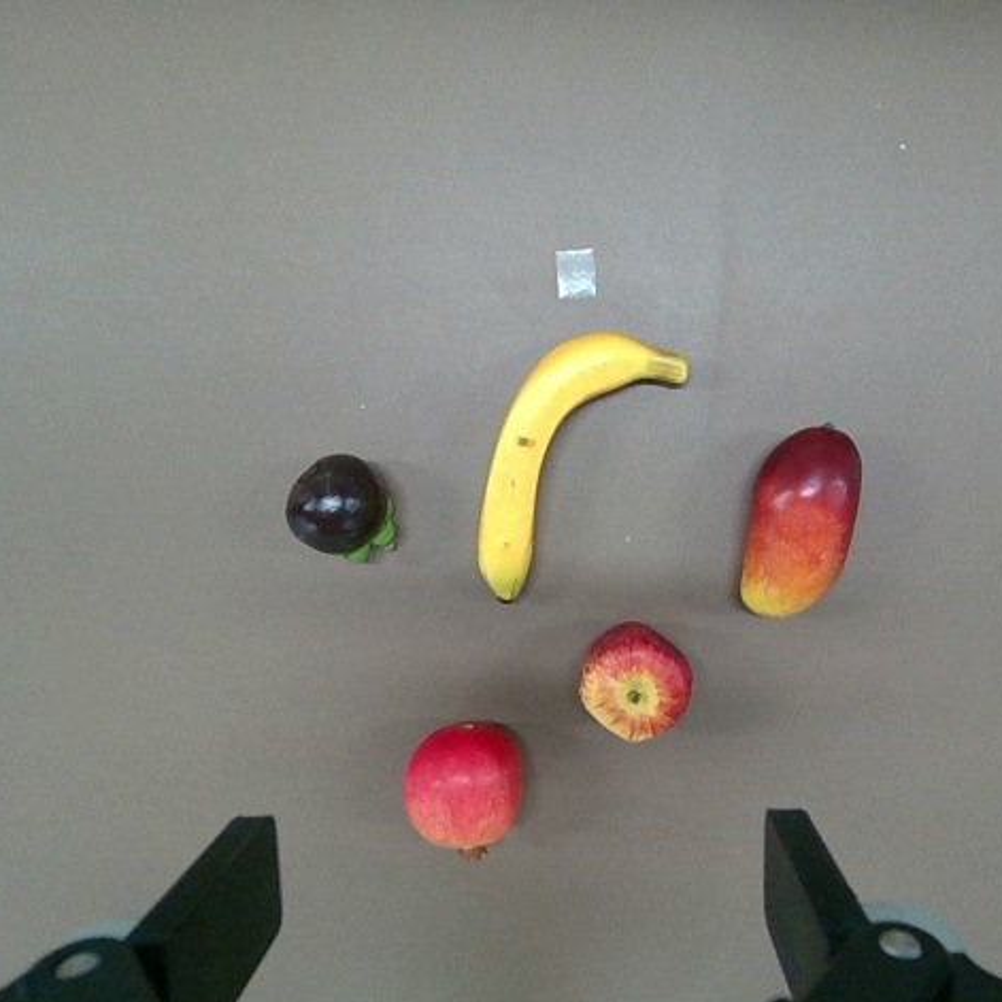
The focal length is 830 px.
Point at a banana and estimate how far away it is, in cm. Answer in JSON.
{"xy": [588, 366], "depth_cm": 49.7}
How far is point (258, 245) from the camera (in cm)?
52.8
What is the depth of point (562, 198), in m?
0.52
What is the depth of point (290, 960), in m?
0.61
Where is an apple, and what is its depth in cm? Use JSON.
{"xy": [637, 675], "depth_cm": 49.8}
